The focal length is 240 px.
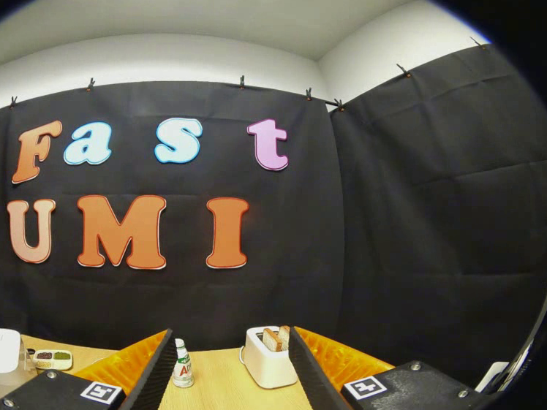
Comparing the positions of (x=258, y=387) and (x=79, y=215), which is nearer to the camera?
(x=258, y=387)

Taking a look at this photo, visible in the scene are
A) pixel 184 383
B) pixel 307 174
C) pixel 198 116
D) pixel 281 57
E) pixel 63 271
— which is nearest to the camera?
pixel 184 383

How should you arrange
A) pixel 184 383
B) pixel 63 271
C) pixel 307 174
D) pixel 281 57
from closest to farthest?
pixel 184 383, pixel 63 271, pixel 307 174, pixel 281 57

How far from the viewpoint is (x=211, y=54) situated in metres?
1.355

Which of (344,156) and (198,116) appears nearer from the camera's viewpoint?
(198,116)

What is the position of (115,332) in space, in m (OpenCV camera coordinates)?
(-0.610, 0.576, 0.633)

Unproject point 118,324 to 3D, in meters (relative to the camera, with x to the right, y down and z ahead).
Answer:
(-0.591, 0.530, 0.646)

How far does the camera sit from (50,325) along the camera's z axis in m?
0.494

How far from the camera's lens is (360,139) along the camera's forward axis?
105.3 centimetres

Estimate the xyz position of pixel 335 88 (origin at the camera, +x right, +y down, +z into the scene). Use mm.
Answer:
(586, -1152, 1741)

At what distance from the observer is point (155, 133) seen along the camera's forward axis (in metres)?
0.835

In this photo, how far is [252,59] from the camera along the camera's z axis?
4.994ft

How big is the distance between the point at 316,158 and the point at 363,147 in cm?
24.5

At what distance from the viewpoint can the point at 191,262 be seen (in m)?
0.825

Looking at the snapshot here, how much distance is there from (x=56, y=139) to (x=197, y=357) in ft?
3.857

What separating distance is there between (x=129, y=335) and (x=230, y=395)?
20.91 inches

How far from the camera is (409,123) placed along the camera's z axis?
0.797m

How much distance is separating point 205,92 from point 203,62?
63.5cm

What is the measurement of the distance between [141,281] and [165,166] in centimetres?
52.5

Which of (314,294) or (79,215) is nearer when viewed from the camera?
(79,215)

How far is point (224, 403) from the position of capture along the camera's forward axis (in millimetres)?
378

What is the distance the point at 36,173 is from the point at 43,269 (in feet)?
1.528

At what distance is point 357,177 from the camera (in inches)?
41.46
